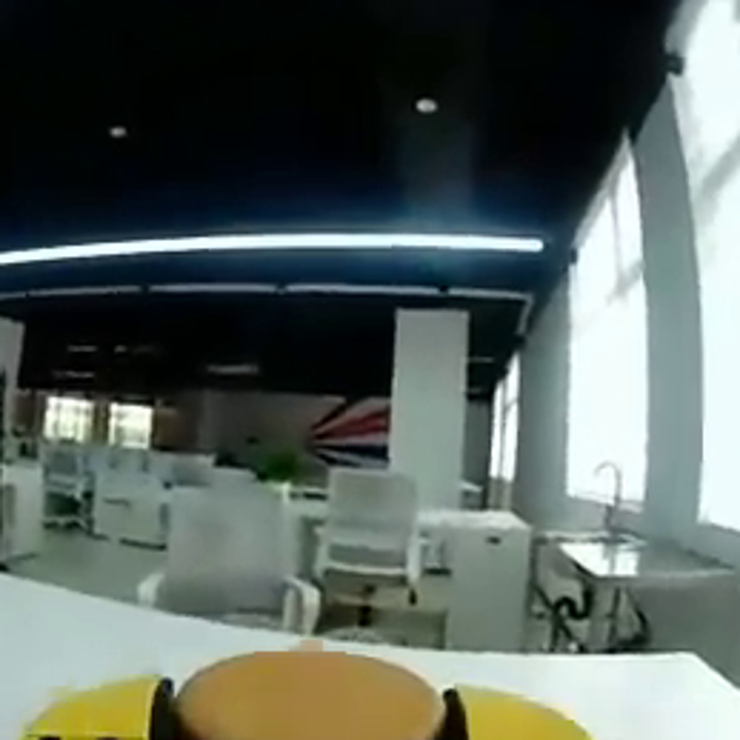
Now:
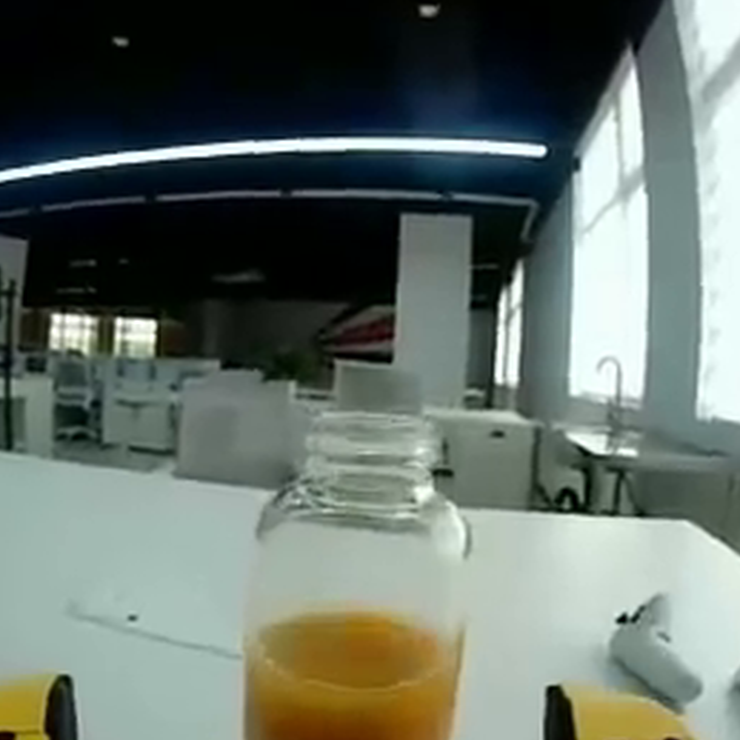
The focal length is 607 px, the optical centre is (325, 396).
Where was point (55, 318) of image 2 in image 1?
[51, 401]
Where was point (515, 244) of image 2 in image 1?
[511, 337]
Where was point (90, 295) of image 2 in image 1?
[86, 380]
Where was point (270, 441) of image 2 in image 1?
[259, 550]
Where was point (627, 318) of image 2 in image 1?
[625, 417]
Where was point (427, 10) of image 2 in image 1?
[424, 104]
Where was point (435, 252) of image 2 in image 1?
[431, 347]
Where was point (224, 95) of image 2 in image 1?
[221, 188]
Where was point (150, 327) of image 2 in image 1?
[145, 414]
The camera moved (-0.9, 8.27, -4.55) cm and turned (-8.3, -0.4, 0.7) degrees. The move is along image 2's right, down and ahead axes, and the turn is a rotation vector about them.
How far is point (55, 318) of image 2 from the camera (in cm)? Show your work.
Match in image 1: (51, 401)
Lens distortion: too large to triangulate
Depth ~ 479.8 cm
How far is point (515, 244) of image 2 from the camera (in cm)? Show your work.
Match in image 1: (511, 337)
Lens distortion: too large to triangulate
Depth ~ 492.5 cm
